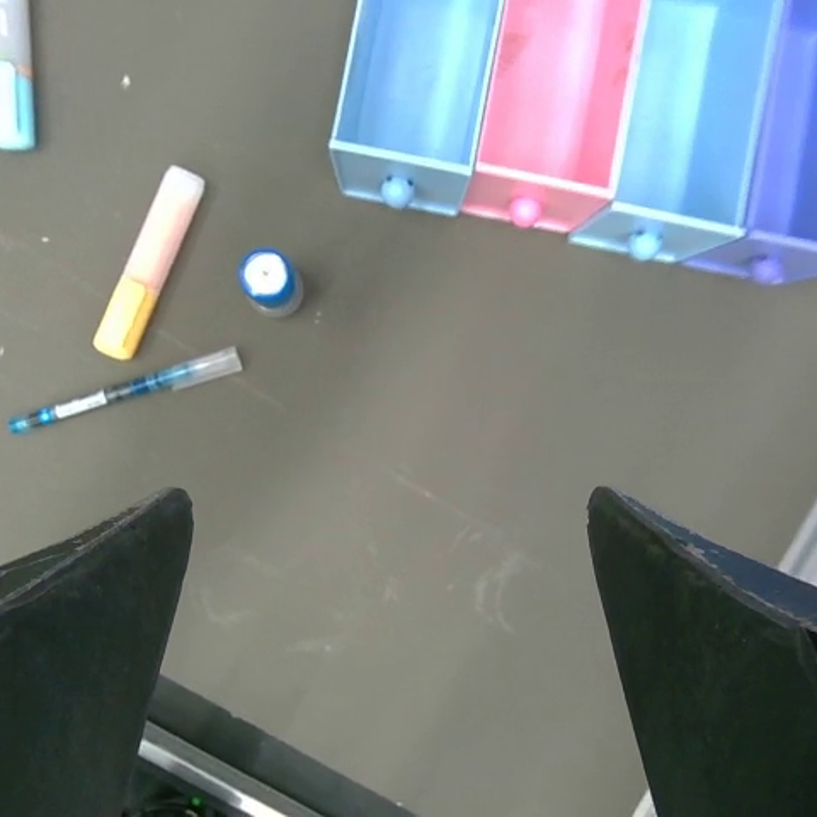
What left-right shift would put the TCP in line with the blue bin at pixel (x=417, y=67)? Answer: right 0.013 m
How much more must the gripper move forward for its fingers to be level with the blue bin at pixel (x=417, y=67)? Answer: 0.340 m
